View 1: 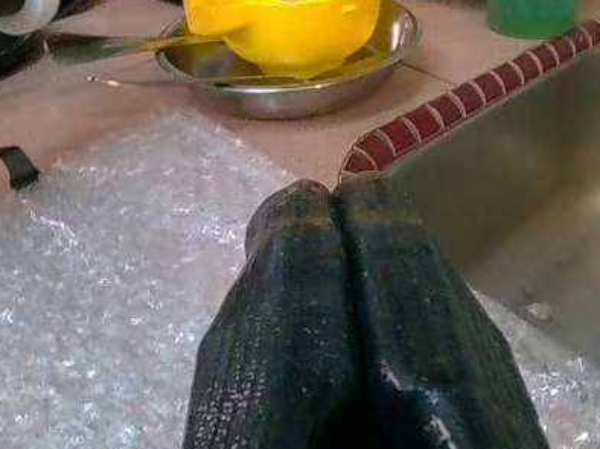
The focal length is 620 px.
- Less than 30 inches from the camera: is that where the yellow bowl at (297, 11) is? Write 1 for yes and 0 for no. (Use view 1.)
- 1
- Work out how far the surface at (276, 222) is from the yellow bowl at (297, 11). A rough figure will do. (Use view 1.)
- 11 inches
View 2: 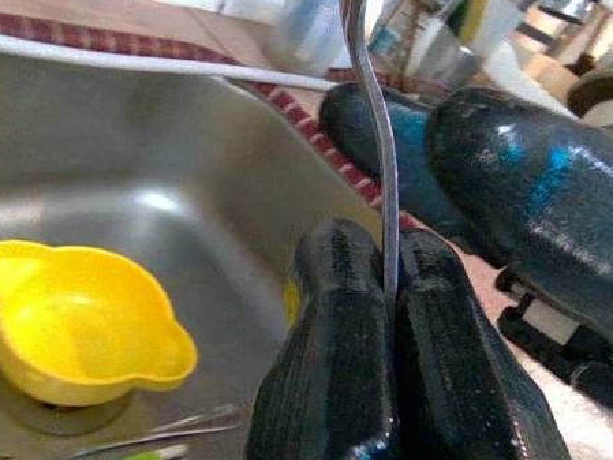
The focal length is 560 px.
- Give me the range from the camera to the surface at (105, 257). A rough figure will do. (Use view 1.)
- 9 inches
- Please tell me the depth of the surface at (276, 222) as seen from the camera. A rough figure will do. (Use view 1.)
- 3 inches
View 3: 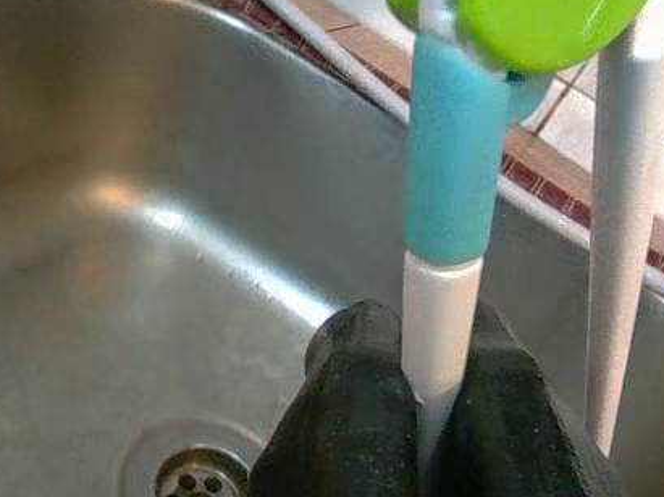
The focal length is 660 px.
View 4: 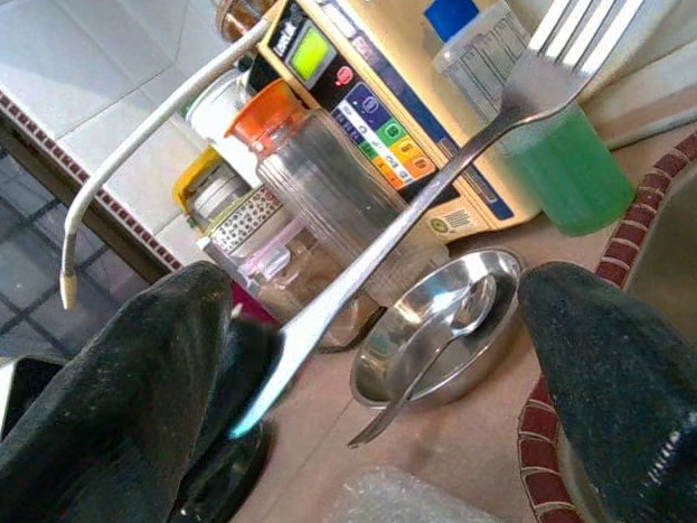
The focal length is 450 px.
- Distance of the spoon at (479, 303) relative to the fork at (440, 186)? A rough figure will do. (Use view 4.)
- 9 inches
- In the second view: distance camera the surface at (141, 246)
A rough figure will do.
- 19 inches
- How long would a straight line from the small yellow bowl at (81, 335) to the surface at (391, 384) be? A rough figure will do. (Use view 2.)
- 14 inches
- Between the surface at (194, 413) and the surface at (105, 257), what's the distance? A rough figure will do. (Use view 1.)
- 7 inches
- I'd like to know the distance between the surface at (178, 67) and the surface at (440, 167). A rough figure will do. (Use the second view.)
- 15 inches
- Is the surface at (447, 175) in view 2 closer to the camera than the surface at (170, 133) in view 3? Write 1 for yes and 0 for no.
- 1
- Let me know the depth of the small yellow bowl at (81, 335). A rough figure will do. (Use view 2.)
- 15 inches
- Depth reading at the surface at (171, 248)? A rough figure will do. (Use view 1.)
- 9 inches
